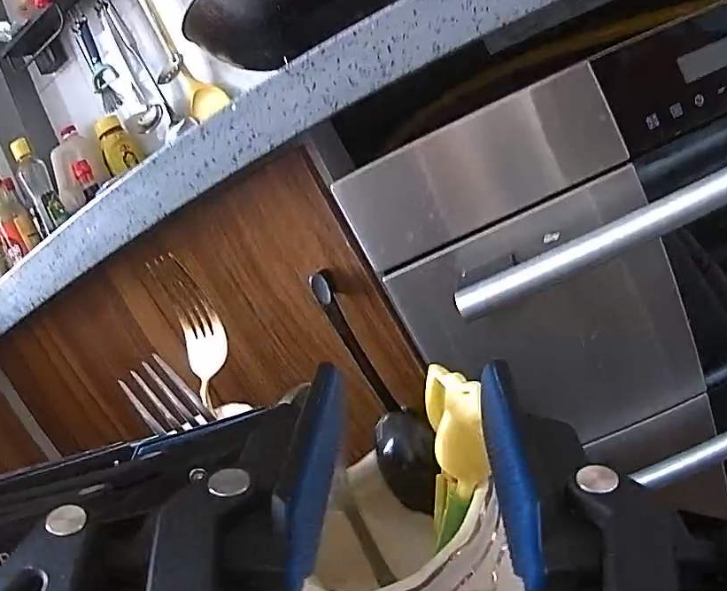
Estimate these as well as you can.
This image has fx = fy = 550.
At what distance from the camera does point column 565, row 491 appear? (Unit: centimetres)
approx. 8.2 centimetres
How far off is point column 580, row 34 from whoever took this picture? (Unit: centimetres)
approx. 39.8 centimetres
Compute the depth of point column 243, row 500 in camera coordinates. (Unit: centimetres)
approx. 7.9 centimetres
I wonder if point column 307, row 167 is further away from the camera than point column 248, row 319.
nope
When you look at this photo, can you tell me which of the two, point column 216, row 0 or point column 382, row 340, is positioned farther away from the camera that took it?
point column 216, row 0
